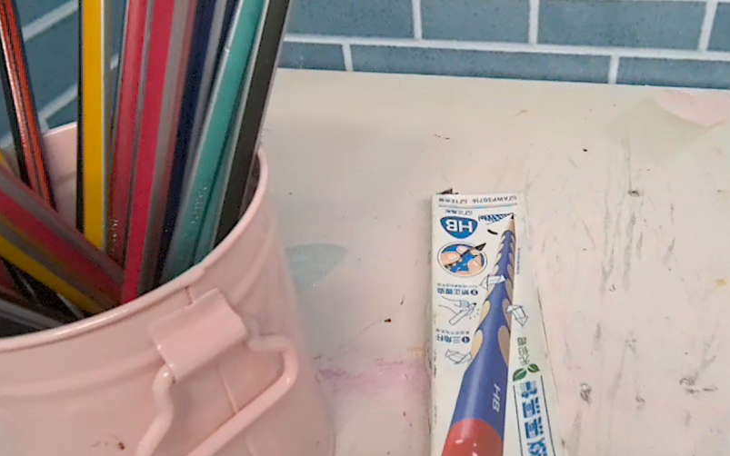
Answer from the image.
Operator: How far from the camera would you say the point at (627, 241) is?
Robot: 29.9 centimetres
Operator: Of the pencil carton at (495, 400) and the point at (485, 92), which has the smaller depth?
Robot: the pencil carton at (495, 400)
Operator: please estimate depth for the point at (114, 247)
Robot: 19.8 centimetres
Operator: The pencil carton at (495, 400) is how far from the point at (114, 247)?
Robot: 13.8 centimetres
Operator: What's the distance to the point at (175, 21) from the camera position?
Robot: 11.7 centimetres
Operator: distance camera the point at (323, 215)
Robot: 34.7 centimetres
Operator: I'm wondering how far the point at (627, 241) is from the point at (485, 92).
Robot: 17.2 centimetres
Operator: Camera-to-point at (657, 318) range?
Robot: 25.9 centimetres
